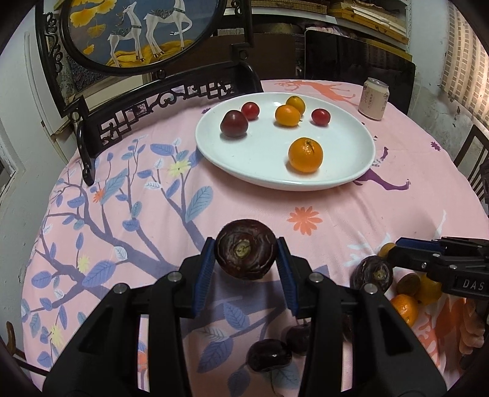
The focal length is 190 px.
(1) To touch the dark plum seen at (233, 123) and then the drink can seen at (373, 99), should the gripper travel to the left or right?
Solution: right
(2) Suppose someone insists the dark purple wrinkled fruit seen at (246, 260) is not closer to the camera than the drink can seen at (373, 99). Are they wrong or right?
Solution: wrong
(3) Would the lens need a shorter focus distance for the dark purple wrinkled fruit seen at (246, 260) than for the drink can seen at (373, 99)?
Solution: yes
(4) If the photo were rotated 180 degrees, which side of the dark purple wrinkled fruit seen at (246, 260) would the drink can seen at (373, 99) be on, right or left?
Solution: left
(5) In top-left-origin pixel coordinates, would checking whether the y of the dark plum seen at (233, 123) is below the y of the dark purple wrinkled fruit seen at (246, 260) numerically return true?
Solution: yes
